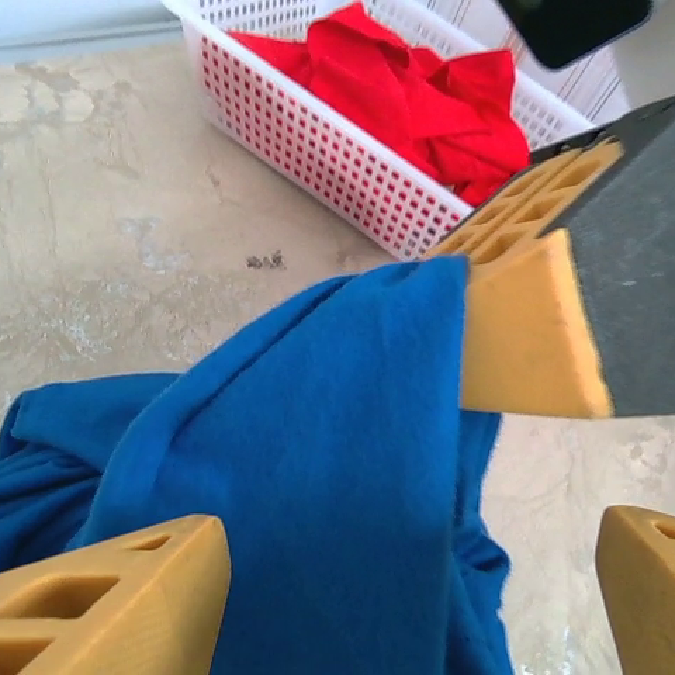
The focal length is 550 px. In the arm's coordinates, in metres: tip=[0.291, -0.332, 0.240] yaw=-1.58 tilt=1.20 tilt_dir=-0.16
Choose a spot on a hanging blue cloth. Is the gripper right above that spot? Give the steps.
Hanging blue cloth: at (311, 464)
Where the gripper would land: (400, 541)
Error right in the picture: about -0.017 m
Error up in the picture: about 0.013 m
Picture right, in the arm's axes = (cos(yaw), sin(yaw)) = (cos(-1.58), sin(-1.58)) = (-0.009, -1.000)
Picture up, in the arm's axes = (-sin(yaw), cos(yaw)) = (1.000, -0.009)
Move = error right * picture right + error up * picture up = -0.017 * (-0.009, -1.000) + 0.013 * (1.000, -0.009) = (0.013, 0.017) m
Target = tip + move = (0.291, -0.332) + (0.013, 0.017) = (0.304, -0.315) m
Length of the move = sqrt(0.013^2 + 0.017^2) = 0.021 m
Lined up (within 0.02 m)? 0.021 >= 0.02, so no
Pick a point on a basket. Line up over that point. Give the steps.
Basket: at (325, 141)
Where the gripper would land: (400, 541)
Error right in the picture: about -0.014 m
Error up in the picture: about 0.340 m
Picture right, in the arm's axes = (cos(yaw), sin(yaw)) = (cos(-1.58), sin(-1.58)) = (-0.009, -1.000)
Picture up, in the arm's axes = (-sin(yaw), cos(yaw)) = (1.000, -0.009)
Move = error right * picture right + error up * picture up = -0.014 * (-0.009, -1.000) + 0.340 * (1.000, -0.009) = (0.340, 0.011) m
Target = tip + move = (0.291, -0.332) + (0.340, 0.011) = (0.631, -0.321) m
Length of the move = sqrt(0.340^2 + 0.011^2) = 0.340 m
Lined up before the move (within 0.02 m)? 0.340 >= 0.02, so no
